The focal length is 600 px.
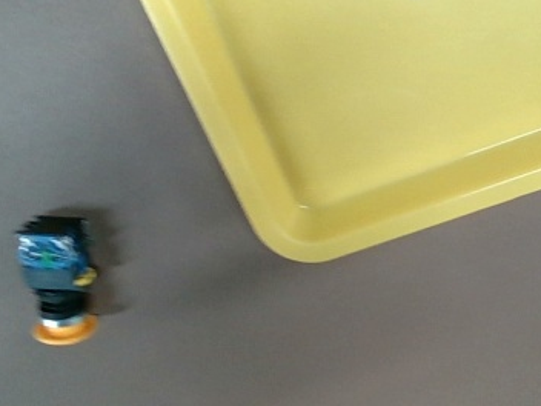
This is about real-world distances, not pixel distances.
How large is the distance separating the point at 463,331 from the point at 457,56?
0.195 metres

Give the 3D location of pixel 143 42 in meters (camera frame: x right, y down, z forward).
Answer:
(-0.070, -0.091, 0.355)

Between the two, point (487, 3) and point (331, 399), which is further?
point (331, 399)

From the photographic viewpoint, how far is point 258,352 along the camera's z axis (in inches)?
17.18

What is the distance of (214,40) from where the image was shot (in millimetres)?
342

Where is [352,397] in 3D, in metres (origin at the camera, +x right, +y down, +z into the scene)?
(0.063, 0.149, 0.445)

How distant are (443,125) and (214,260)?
0.573 ft

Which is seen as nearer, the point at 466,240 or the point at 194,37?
the point at 194,37

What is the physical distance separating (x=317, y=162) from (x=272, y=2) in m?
0.096

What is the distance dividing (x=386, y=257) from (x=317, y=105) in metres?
0.113

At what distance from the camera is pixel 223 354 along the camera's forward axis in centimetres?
44.0

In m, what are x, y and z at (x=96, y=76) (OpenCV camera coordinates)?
(-0.099, -0.073, 0.367)

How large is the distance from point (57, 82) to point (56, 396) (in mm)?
243

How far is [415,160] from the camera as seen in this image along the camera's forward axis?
363 mm

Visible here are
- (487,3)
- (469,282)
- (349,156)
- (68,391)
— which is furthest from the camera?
(68,391)

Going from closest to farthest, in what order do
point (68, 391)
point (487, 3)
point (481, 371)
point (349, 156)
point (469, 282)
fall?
point (487, 3) < point (349, 156) < point (469, 282) < point (481, 371) < point (68, 391)

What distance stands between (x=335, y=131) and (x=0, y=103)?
200 millimetres

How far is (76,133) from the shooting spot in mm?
383

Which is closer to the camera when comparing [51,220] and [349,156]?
[349,156]

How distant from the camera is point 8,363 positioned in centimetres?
46.3

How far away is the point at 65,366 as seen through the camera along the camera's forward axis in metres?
0.459

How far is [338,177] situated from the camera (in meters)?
0.374

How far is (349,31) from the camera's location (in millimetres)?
338
